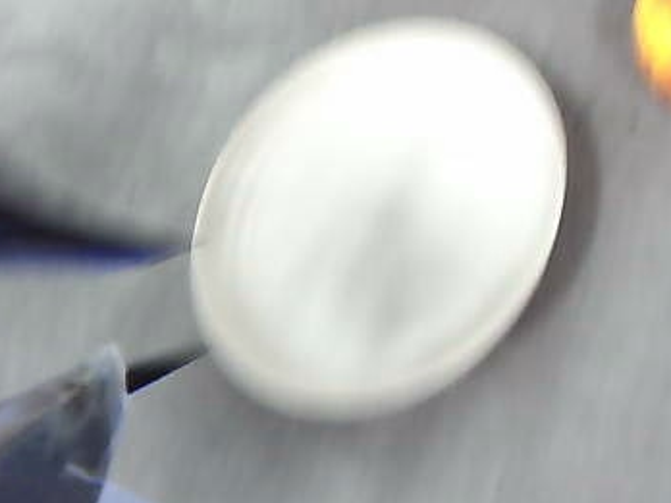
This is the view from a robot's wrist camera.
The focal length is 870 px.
Question: Need depth of the spot at (162, 297) from the camera.
(A) 49.9 centimeters
(B) 32.7 centimeters
(C) 76.3 centimeters
Answer: (A)

Question: please estimate depth for the spot at (220, 116)
(A) 11.1 centimeters
(B) 5.1 centimeters
(C) 24.4 centimeters
(D) 53.5 centimeters
Answer: (D)

Question: What's farther from the viewpoint: the spot at (195, 494) or the spot at (203, 151)?
(A) the spot at (195, 494)
(B) the spot at (203, 151)
Answer: (B)

Question: Tell me: the spot at (542, 311) or the spot at (78, 141), which is nearer the camera?
(A) the spot at (78, 141)
(B) the spot at (542, 311)
Answer: (B)

Question: Is the camera more than 30 centimeters away from the spot at (365, 374)?
(A) No
(B) Yes
Answer: (B)

